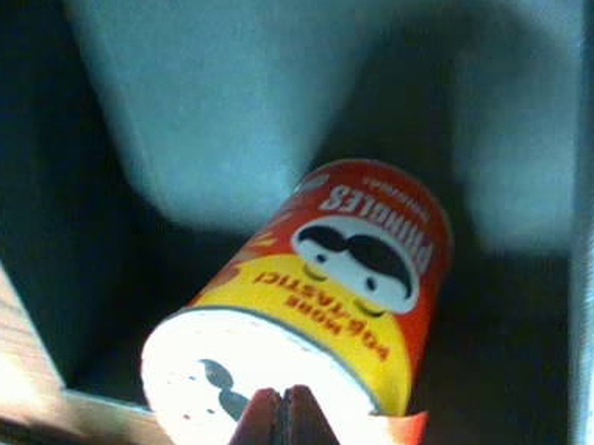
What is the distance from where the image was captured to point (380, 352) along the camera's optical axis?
0.128 metres

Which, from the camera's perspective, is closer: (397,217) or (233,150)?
(397,217)

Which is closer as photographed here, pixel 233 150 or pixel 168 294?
pixel 233 150

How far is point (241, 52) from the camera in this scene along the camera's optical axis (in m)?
0.193

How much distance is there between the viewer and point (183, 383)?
5.31 inches

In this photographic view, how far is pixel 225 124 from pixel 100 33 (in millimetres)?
66

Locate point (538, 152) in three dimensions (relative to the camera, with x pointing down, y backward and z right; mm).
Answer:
(-23, -169, 79)

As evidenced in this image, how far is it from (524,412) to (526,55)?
111mm

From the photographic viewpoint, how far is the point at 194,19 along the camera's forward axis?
0.193m

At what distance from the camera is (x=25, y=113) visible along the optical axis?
0.645 feet

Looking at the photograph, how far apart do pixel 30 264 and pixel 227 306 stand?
0.121 meters

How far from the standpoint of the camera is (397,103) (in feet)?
0.588

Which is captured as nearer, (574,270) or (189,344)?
(189,344)

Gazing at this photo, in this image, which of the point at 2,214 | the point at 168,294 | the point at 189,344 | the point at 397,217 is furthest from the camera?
the point at 168,294

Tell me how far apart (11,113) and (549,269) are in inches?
8.25

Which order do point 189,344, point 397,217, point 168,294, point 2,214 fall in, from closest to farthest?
point 189,344 < point 397,217 < point 2,214 < point 168,294

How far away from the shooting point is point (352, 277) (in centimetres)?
13.7

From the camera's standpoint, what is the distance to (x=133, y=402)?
0.199 meters

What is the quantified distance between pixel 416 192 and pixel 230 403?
98 millimetres

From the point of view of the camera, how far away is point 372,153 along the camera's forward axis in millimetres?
192

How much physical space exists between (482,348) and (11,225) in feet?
0.609

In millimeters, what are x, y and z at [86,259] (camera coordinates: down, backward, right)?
(17, -225, -96)

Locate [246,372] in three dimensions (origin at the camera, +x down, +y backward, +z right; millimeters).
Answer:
(37, -125, -13)
